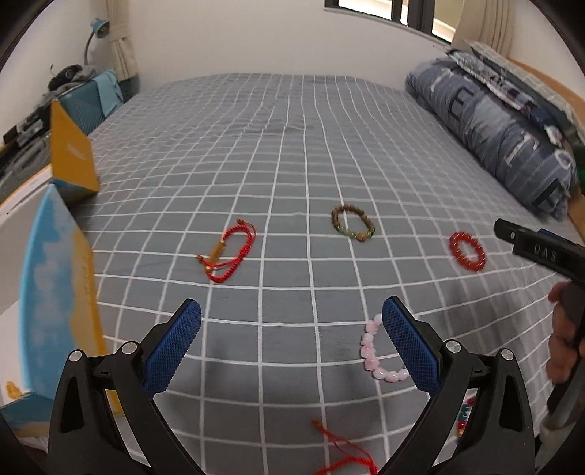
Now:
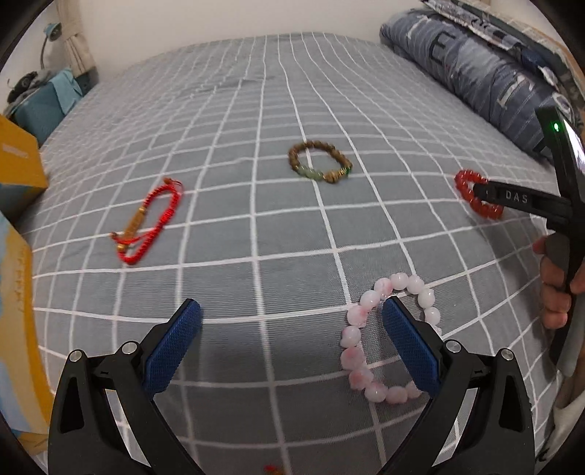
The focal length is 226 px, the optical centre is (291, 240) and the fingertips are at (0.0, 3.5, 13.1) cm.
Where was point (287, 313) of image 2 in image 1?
[331, 322]
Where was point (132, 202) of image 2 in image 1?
[210, 233]
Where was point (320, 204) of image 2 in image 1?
[353, 256]
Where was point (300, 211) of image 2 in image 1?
[340, 260]
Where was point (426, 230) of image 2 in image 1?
[420, 278]
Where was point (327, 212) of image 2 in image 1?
[357, 262]
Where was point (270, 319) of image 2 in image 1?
[321, 325]
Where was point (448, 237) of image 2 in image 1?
[434, 284]
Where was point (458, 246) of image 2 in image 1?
[440, 291]
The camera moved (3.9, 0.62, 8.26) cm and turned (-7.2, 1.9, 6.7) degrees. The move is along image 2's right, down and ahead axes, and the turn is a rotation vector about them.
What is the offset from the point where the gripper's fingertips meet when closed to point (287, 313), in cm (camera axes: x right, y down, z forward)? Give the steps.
Same point in image 1: (331, 322)
Lens distortion: too large to triangulate
Depth: about 11.8 cm
Right of the camera = (x - centre x) * depth / focal length = (287 - 291) * 11.8 / 226 = -0.2 cm
Down from the camera = (y - centre y) * depth / focal length = (313 - 240) * 11.8 / 226 = 3.8 cm
Offset = (right, down, depth) - fingertips = (-0.2, 3.8, 11.8) - (0.0, 3.5, 13.1) = (-0.2, 0.3, -1.3) cm
Between the fingers? yes
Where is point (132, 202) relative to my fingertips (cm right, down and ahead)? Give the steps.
Same point in image 1: (210, 233)
Lens distortion: too large to triangulate
Depth: about 16.8 cm
Right of the camera: about -14.6 cm
Down from the camera: about -3.4 cm
Offset = (right, down, depth) - fingertips = (-14.6, -3.4, 16.8) - (0.0, 3.5, 13.1) = (-14.6, -6.9, 3.7) cm
Between the fingers? no
